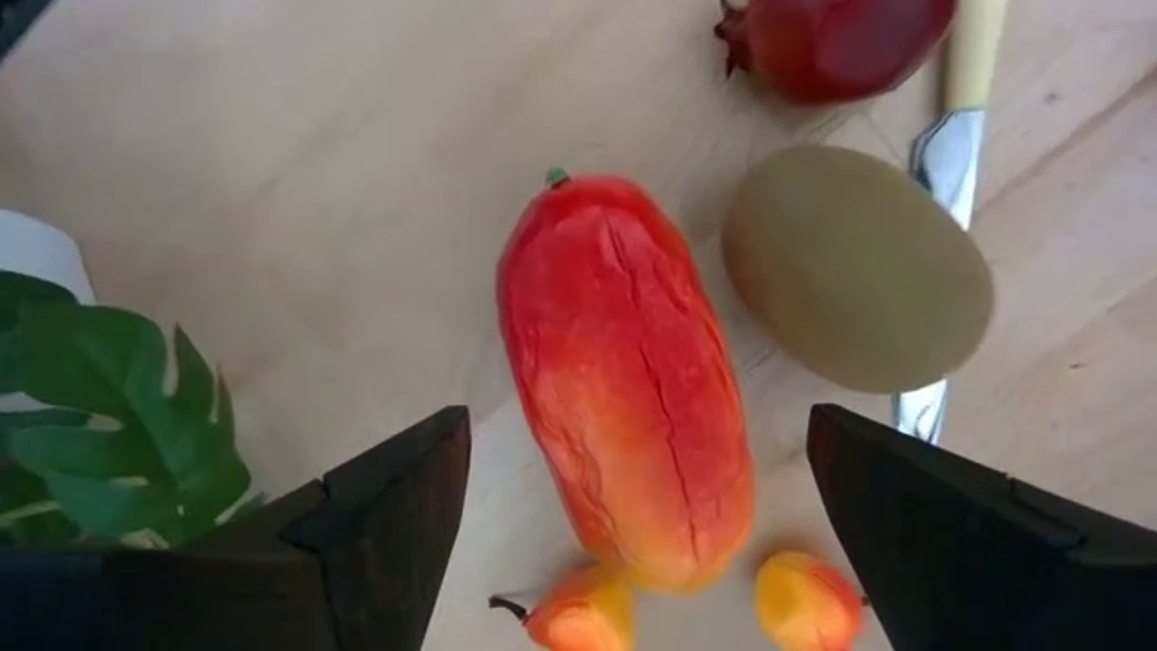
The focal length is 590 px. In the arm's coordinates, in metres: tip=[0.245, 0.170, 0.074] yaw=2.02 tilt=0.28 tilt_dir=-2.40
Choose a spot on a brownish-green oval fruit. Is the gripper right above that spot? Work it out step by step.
Brownish-green oval fruit: pixel (857, 270)
Spot straight below the gripper: (636, 405)
Error right in the picture ≈ 0.049 m
Error up in the picture ≈ 0.030 m
Picture right, in the arm's axes = (cos(yaw), sin(yaw)) = (cos(2.02), sin(2.02)) = (-0.434, 0.901)
Picture up, in the arm's axes = (-sin(yaw), cos(yaw)) = (-0.901, -0.434)
Move = error right × picture right + error up × picture up = 0.049 × (-0.434, 0.901) + 0.030 × (-0.901, -0.434) = (-0.048, 0.031) m
Goal = tip + move = (0.245, 0.170) + (-0.048, 0.031) = (0.197, 0.201) m
Length of the move = √((-0.048)² + 0.031²) = 0.057 m
Lined up (within 0.02 m)? 0.057 ≥ 0.02, so no
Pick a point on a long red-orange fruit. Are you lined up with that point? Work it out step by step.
Long red-orange fruit: pixel (617, 349)
Spot straight below the gripper: (636, 405)
Error right in the picture ≈ -0.004 m
Error up in the picture ≈ 0.013 m
Picture right, in the arm's axes = (cos(yaw), sin(yaw)) = (cos(2.02), sin(2.02)) = (-0.434, 0.901)
Picture up, in the arm's axes = (-sin(yaw), cos(yaw)) = (-0.901, -0.434)
Move = error right × picture right + error up × picture up = -0.004 × (-0.434, 0.901) + 0.013 × (-0.901, -0.434) = (-0.010, -0.009) m
Goal = tip + move = (0.245, 0.170) + (-0.010, -0.009) = (0.235, 0.161) m
Length of the move = √((-0.010)² + (-0.009)²) = 0.013 m
Lined up (within 0.02 m)? 0.013 < 0.02, so yes
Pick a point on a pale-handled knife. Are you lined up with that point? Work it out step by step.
Pale-handled knife: pixel (946, 152)
Spot straight below the gripper: (636, 405)
Error right in the picture ≈ 0.087 m
Error up in the picture ≈ 0.063 m
Picture right, in the arm's axes = (cos(yaw), sin(yaw)) = (cos(2.02), sin(2.02)) = (-0.434, 0.901)
Picture up, in the arm's axes = (-sin(yaw), cos(yaw)) = (-0.901, -0.434)
Move = error right × picture right + error up × picture up = 0.087 × (-0.434, 0.901) + 0.063 × (-0.901, -0.434) = (-0.095, 0.051) m
Goal = tip + move = (0.245, 0.170) + (-0.095, 0.051) = (0.150, 0.221) m
Length of the move = √((-0.095)² + 0.051²) = 0.108 m
Lined up (within 0.02 m)? 0.108 ≥ 0.02, so no
